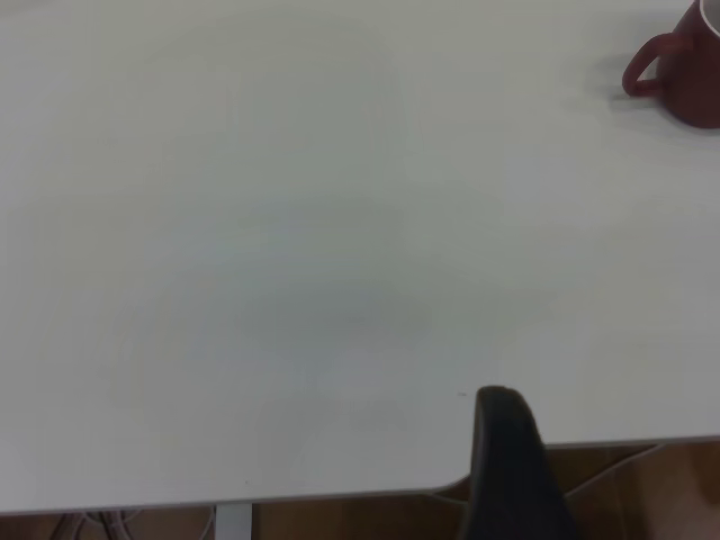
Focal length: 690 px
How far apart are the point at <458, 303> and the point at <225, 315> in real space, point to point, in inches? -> Best guess: 6.2in.
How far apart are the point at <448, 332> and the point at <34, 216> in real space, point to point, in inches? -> Best guess: 11.9in.
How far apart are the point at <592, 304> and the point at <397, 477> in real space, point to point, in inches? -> Best guess: 6.9in.
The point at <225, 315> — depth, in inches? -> Its depth is about 18.2in.
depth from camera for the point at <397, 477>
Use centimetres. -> Estimated at 42.1cm.
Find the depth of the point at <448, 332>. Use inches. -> Roughly 18.1in from the viewpoint.
